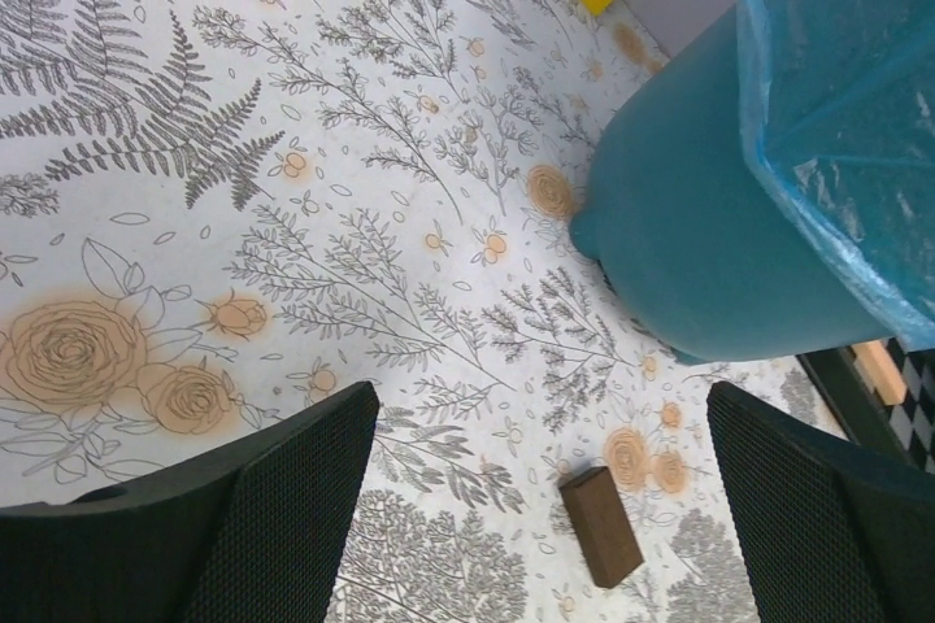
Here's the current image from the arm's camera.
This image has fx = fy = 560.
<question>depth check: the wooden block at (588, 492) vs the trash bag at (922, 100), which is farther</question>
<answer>The wooden block.</answer>
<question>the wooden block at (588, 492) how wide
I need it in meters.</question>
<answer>Close to 0.030 m.</answer>
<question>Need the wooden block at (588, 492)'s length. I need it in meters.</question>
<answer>I'd say 0.063 m.</answer>
